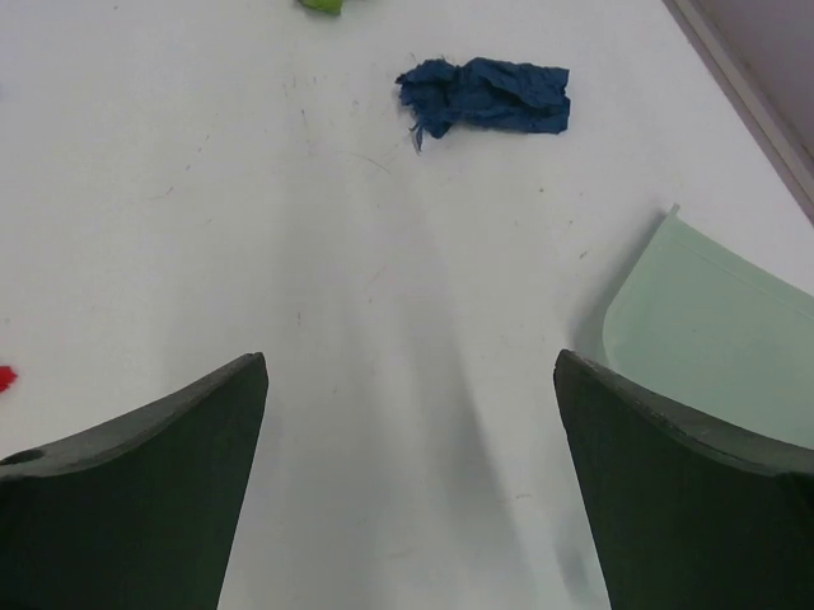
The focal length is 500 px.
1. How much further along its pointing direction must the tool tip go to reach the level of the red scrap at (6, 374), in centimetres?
5.6 centimetres or so.
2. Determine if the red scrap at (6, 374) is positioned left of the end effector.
Yes.
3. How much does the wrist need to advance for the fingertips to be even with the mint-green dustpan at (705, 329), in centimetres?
Looks like 7.3 centimetres.
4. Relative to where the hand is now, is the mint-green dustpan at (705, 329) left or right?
Should be right.
